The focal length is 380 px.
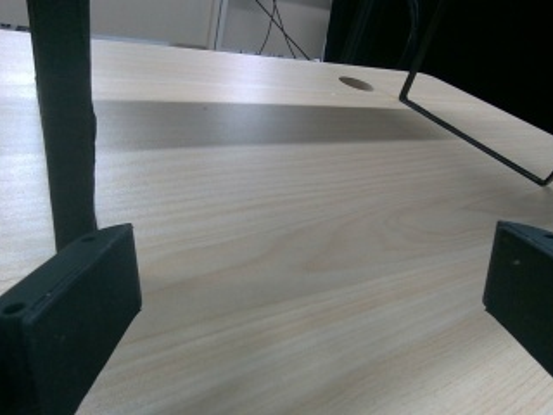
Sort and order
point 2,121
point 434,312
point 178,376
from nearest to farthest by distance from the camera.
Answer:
point 178,376
point 434,312
point 2,121

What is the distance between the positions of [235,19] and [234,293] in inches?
58.21

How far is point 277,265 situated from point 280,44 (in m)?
1.54

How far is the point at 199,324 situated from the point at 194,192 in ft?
0.25

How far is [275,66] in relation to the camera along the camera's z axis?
0.41m

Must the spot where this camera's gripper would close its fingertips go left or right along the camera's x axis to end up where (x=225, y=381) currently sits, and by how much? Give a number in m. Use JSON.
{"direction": "left", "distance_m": 0.027}

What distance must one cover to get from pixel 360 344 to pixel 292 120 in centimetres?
19.6

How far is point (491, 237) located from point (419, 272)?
0.07m

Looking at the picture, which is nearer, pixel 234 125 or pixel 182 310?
pixel 182 310

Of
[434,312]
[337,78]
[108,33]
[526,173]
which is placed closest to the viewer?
[434,312]

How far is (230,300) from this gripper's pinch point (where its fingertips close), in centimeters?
4.7

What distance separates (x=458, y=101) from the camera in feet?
1.54

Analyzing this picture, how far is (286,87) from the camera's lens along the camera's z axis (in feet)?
1.16

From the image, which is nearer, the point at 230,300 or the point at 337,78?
the point at 230,300

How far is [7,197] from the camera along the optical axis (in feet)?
0.54

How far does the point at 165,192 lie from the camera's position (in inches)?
7.13

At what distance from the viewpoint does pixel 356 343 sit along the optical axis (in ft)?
0.44

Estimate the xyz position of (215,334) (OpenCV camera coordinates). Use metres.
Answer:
(-0.020, 0.042, 0.125)

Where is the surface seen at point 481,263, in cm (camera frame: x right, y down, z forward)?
(10.5, 2.9, 19.1)

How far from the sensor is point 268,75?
373 mm

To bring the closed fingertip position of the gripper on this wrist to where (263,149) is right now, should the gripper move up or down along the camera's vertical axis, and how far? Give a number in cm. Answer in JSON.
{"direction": "up", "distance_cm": 4.4}

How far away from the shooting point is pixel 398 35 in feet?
4.07

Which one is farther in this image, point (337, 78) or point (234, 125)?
point (337, 78)

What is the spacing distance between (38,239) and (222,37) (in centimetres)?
144.7

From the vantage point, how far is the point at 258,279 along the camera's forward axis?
0.15 meters

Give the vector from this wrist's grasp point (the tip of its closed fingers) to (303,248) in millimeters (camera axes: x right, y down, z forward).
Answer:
(0, 12, 58)

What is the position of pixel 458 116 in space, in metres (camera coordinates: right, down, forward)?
(0.199, -0.099, 0.405)
